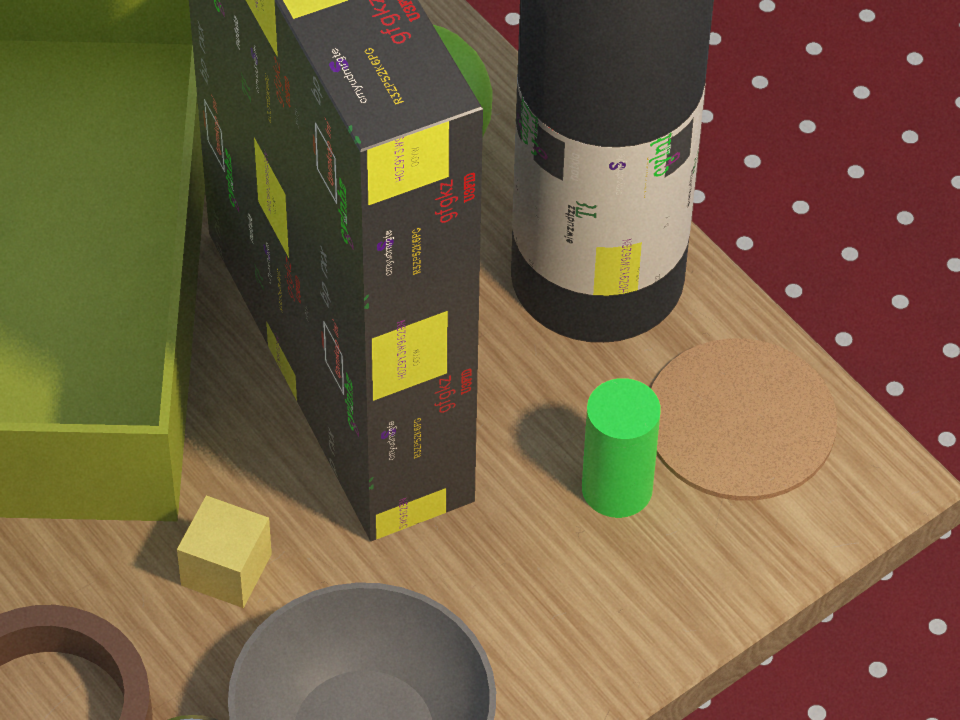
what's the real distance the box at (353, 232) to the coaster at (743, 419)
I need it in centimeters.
30 cm
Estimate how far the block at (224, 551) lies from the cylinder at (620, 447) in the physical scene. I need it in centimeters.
19 cm
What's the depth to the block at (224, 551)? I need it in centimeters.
158 cm
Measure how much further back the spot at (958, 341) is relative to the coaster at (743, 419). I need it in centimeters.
84 cm
